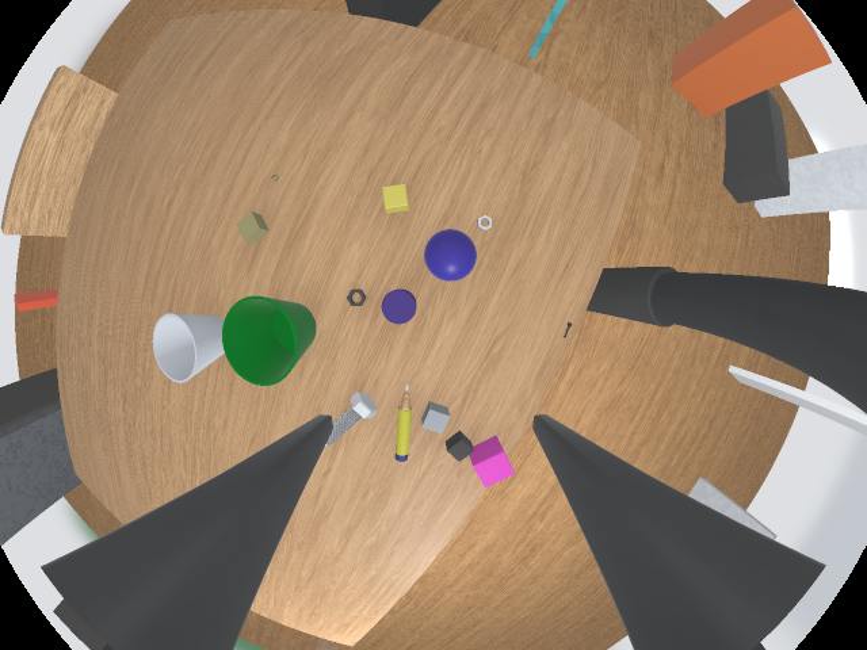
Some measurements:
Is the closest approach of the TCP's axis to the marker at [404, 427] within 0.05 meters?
no

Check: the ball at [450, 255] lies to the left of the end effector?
no

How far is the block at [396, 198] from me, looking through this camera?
0.309 meters

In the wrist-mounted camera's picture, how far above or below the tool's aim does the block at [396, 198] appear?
up by 0.147 meters

